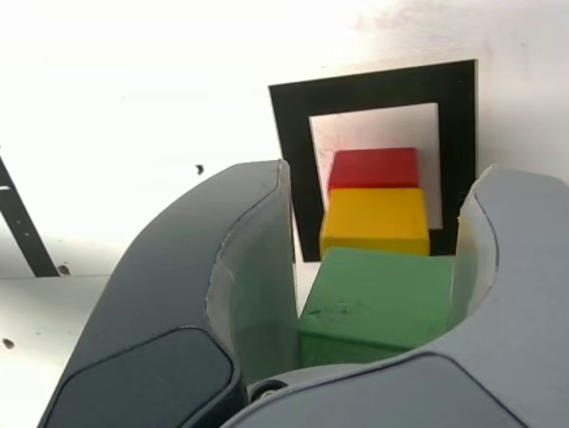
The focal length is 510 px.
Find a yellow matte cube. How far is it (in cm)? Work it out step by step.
Location: (379, 219)
Opposite edges: (323, 223), (424, 220)
Apparent size = √((424 - 323)² + (223 - 220)²) = 101 px
Physical size ≈ 4.0 cm
Distance from the camera = focal length · physical size / apparent size = 510 · 4.0 / 101 = 20.2 cm
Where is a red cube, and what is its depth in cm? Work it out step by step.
Location: (357, 167)
Opposite edges: (332, 170), (418, 167)
Apparent size = √((418 - 332)² + (170 - 167)²) = 86 px
Physical size ≈ 3.9 cm
Distance from the camera = focal length · physical size / apparent size = 510 · 3.9 / 86 = 23.1 cm
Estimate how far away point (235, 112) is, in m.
0.260
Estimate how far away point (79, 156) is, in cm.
29.0
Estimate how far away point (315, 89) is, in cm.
24.7
